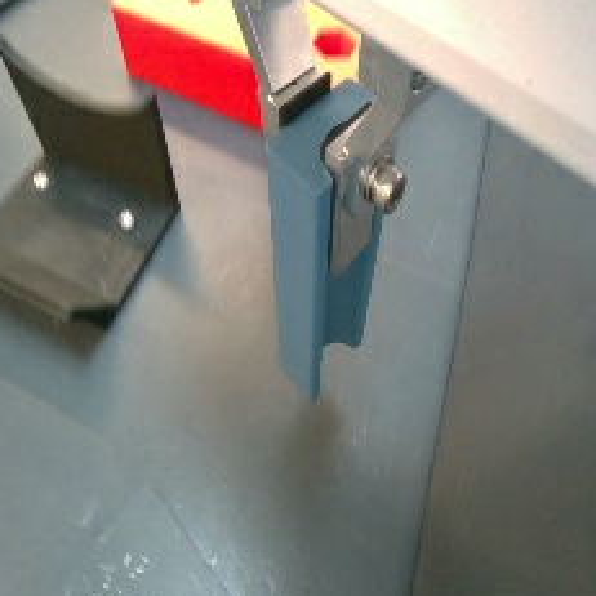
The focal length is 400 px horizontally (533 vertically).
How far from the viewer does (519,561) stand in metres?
0.161

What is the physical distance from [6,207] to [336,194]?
0.912 feet

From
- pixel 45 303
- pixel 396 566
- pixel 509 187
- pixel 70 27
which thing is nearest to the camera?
pixel 396 566

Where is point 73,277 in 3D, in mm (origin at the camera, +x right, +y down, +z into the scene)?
(-148, -10, 266)

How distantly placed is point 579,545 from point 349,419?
0.115m

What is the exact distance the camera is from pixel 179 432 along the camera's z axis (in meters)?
0.228

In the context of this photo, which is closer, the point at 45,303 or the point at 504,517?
the point at 504,517

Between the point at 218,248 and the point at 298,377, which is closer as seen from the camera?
the point at 298,377

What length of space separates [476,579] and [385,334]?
11.7 cm

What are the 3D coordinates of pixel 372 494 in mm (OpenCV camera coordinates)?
(40, 79, 215)

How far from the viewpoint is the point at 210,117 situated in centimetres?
35.3

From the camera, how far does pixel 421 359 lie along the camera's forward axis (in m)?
0.252

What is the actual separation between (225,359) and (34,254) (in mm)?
146

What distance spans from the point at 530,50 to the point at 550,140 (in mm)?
11

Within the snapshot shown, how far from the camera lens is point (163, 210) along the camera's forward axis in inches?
11.55

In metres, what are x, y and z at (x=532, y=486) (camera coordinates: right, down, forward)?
(0.102, 0.061, 0.172)

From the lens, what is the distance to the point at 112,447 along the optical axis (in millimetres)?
223

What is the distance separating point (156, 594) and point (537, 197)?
0.282 m

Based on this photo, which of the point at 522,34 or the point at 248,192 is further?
the point at 248,192

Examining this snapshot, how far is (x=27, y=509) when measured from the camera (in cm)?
20.7

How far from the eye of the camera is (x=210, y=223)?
298 millimetres

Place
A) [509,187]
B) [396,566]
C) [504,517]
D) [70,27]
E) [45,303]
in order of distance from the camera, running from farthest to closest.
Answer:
[70,27]
[509,187]
[45,303]
[396,566]
[504,517]

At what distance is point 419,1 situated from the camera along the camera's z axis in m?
0.069
